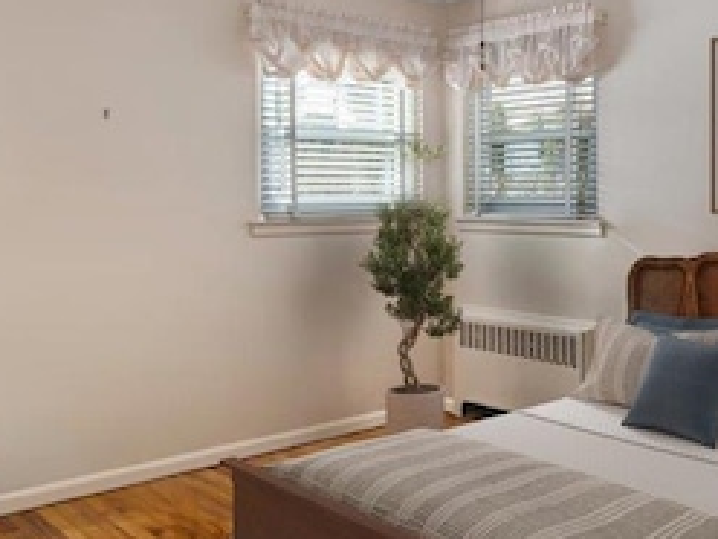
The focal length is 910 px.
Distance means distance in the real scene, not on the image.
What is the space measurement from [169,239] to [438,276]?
1.32 metres

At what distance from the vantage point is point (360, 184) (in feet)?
17.5

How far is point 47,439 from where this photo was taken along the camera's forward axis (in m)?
4.46

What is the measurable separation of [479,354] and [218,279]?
1.51 metres

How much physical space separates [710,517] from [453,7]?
385cm

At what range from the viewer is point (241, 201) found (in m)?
4.92

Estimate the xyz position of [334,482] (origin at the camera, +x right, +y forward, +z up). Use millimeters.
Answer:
(-53, 2912, -646)

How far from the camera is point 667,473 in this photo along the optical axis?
2.82m

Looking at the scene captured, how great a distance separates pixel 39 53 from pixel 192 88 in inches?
27.5

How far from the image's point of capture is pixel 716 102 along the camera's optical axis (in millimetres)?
3903

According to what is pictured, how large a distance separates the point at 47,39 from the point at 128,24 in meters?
0.37

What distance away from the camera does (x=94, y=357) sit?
179 inches

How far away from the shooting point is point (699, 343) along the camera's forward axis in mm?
3377

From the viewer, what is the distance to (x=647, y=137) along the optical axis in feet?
14.1

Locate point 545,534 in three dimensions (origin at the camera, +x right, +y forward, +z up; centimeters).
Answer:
(48, 232, -68)

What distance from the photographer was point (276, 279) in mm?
5045

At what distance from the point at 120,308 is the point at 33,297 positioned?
1.24ft

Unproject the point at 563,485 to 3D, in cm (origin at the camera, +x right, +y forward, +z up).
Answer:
(61, 266, -64)
